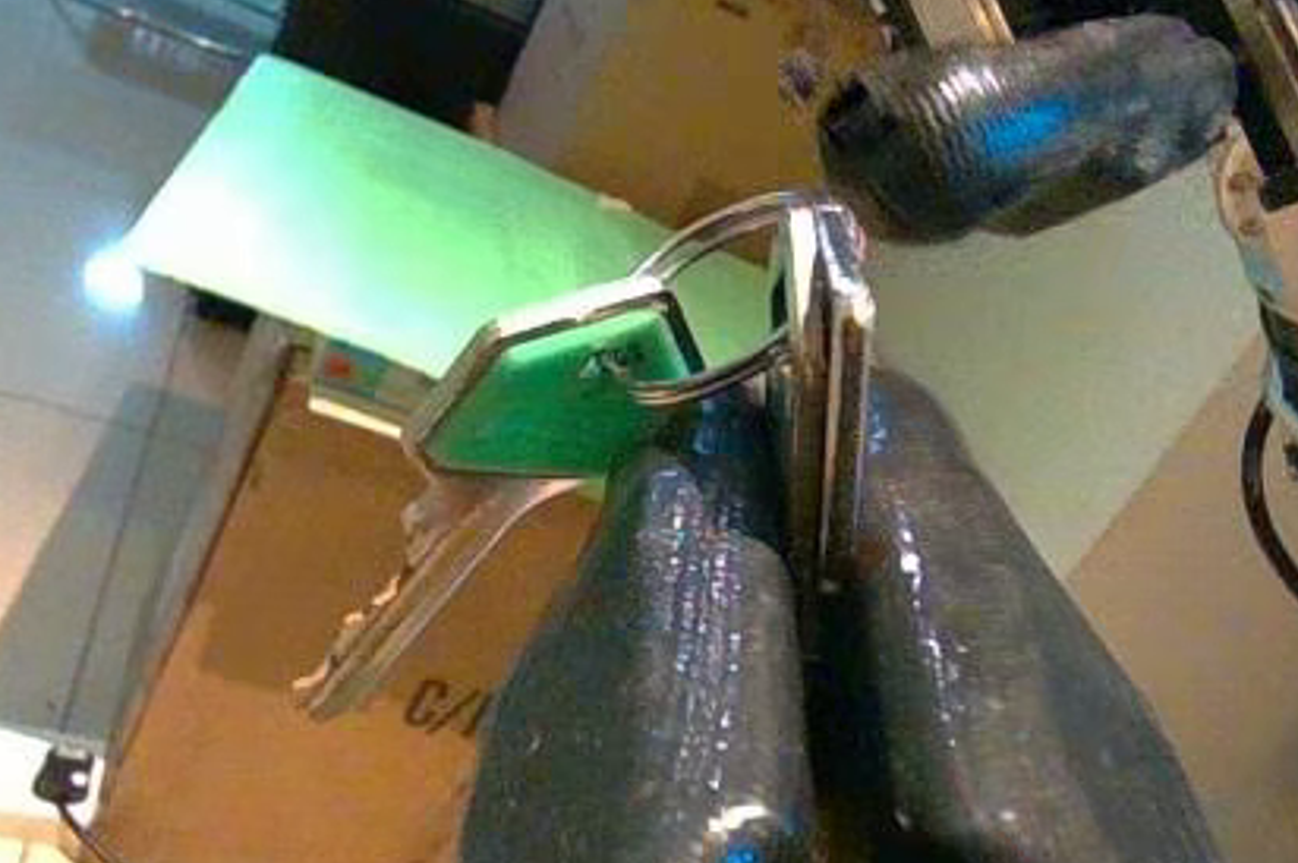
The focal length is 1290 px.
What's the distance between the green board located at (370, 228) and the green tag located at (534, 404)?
approximately 0.809 metres

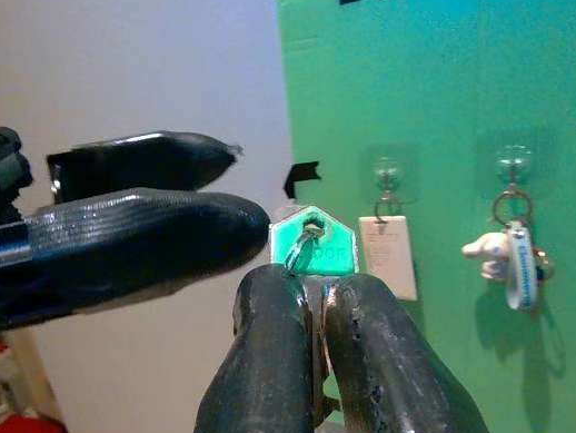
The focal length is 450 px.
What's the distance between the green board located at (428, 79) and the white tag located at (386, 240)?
approximately 0.125 metres

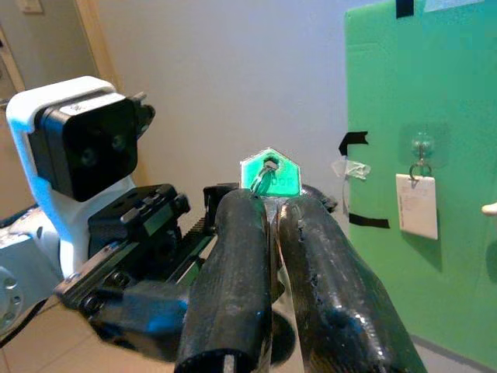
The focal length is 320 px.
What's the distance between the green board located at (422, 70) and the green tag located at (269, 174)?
approximately 0.287 metres

